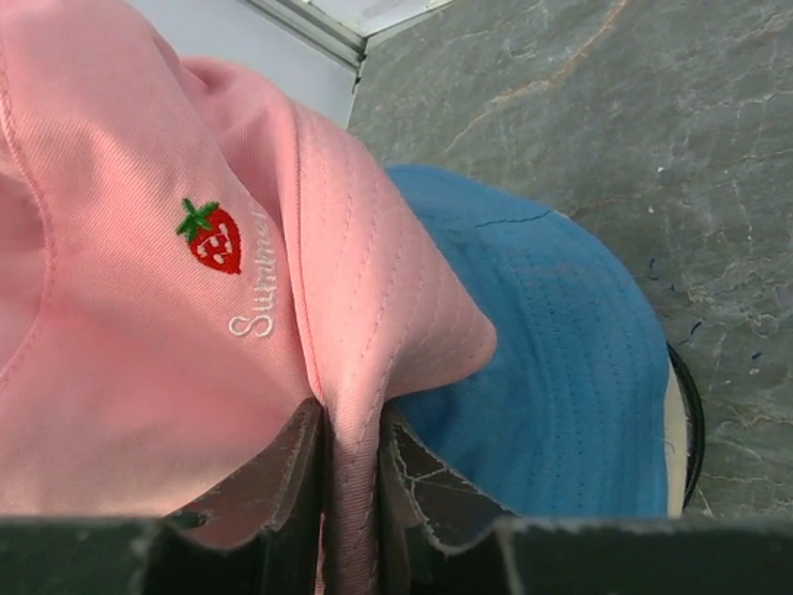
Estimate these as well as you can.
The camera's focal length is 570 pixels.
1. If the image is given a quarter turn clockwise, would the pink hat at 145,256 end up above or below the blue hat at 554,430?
above
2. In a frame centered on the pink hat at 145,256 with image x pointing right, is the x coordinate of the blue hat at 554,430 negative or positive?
positive
